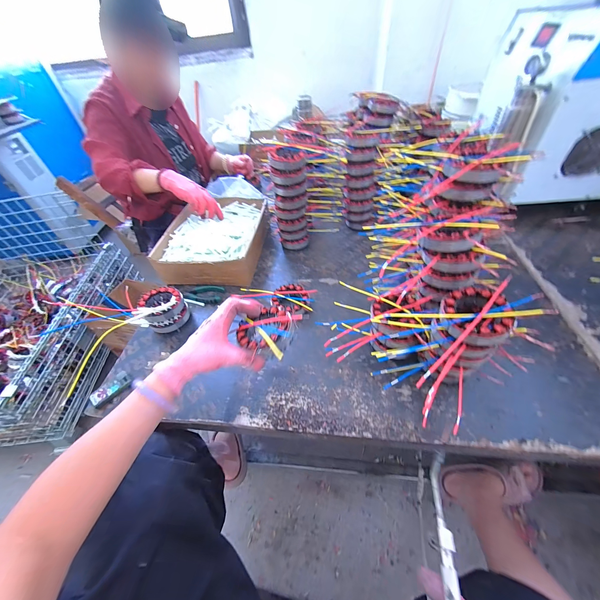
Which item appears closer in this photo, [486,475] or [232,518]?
[486,475]

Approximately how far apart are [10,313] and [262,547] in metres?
1.416

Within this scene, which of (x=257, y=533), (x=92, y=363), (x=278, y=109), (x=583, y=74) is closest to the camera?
(x=583, y=74)

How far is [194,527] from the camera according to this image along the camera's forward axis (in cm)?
35.1

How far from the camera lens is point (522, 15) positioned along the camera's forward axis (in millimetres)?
683

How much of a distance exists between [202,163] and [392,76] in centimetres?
98.6

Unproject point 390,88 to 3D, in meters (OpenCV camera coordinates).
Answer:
(0.439, -1.031, 1.229)

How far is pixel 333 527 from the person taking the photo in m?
0.740

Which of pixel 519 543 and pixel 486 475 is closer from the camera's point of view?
pixel 519 543

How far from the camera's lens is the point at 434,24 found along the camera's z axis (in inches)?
41.71

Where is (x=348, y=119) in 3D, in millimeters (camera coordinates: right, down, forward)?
(174, -654, 913)

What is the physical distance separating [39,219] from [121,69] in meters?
0.802

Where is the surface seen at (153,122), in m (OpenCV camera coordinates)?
(-0.485, -0.590, 0.837)

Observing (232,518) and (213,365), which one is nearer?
(213,365)

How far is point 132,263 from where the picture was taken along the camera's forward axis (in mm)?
1293

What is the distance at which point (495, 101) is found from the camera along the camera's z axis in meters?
0.761

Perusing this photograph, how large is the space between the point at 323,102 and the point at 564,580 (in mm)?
2495

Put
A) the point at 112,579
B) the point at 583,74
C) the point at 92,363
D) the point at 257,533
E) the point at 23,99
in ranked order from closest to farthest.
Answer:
1. the point at 112,579
2. the point at 583,74
3. the point at 257,533
4. the point at 92,363
5. the point at 23,99

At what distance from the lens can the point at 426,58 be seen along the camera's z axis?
3.721 feet

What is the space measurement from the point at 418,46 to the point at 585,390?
4.758ft

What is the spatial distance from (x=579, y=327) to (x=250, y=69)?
200.4cm

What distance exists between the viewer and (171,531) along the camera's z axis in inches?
13.19

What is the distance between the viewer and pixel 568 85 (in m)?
0.537
